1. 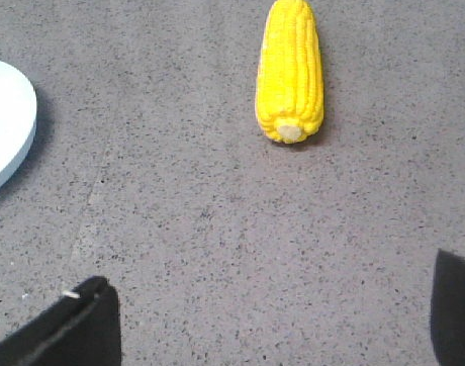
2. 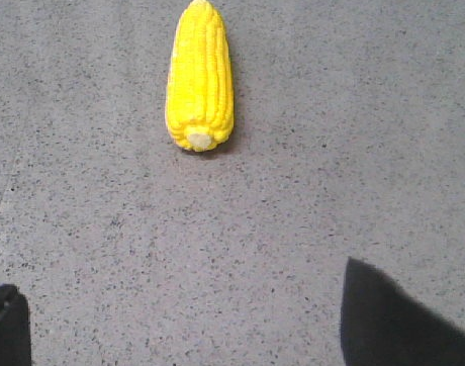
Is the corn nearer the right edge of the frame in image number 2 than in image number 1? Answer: no
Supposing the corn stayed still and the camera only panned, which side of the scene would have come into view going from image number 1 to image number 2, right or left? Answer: right
